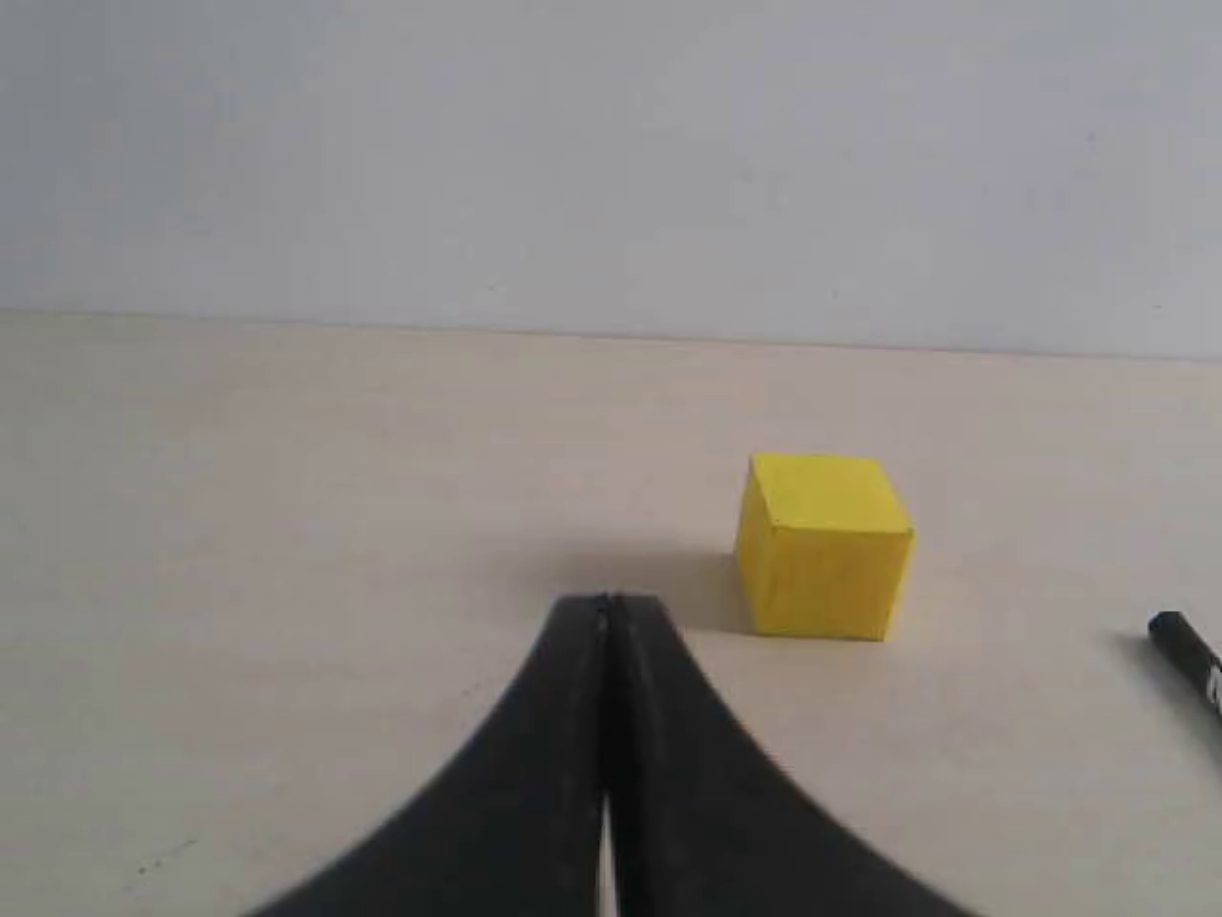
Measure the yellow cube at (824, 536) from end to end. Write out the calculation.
True size ≈ 8.1 cm
Edge pixels: (819, 636), (829, 455)
Size in the image = √((829 − 819)² + (636 − 455)²) = 181 px
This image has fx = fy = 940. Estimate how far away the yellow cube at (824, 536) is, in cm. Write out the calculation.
Distance from the camera = focal length × true size ÷ size in the image = 940 × 8.1 ÷ 181 = 42.1 cm
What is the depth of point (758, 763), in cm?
8.0
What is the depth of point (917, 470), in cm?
53.6
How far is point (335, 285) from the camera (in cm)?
67.4
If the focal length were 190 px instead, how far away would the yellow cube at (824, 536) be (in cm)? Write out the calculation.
Distance from the camera = focal length × true size ÷ size in the image = 190 × 8.1 ÷ 181 = 8.5 cm
